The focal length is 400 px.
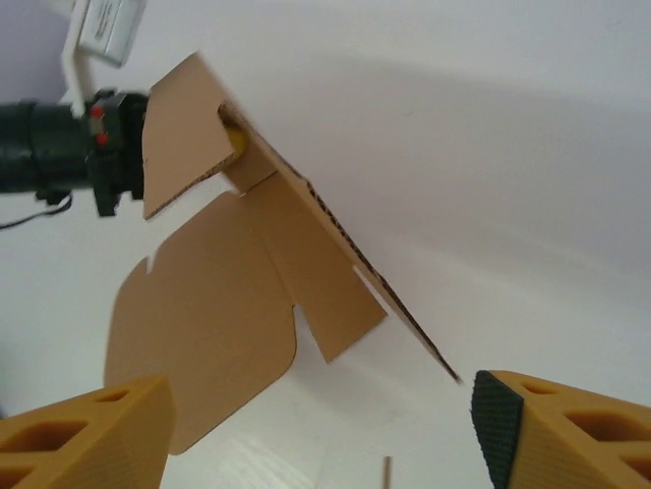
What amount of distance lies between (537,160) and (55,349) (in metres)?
0.500

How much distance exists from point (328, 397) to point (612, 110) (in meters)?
0.301

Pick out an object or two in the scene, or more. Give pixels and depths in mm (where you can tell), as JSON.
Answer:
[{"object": "stick", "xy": [387, 474], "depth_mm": 265}, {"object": "tilted sheet", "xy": [219, 307]}]

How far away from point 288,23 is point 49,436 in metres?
0.491

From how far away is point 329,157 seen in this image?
374mm

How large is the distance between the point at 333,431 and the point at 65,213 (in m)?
0.434

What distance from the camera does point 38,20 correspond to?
23.76 inches

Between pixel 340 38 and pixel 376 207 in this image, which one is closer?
pixel 376 207

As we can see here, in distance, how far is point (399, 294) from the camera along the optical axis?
304mm

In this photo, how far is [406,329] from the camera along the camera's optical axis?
293 mm

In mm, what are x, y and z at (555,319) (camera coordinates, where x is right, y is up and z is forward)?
(150, -49, 259)

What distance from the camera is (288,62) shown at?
441 mm

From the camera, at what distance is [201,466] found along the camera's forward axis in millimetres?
316

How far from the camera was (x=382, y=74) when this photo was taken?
1.261 ft

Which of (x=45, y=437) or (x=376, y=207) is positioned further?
(x=376, y=207)

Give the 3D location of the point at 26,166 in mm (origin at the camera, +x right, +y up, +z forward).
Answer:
(-172, 44, 225)

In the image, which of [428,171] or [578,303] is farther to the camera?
[428,171]

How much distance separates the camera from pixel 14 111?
225 millimetres
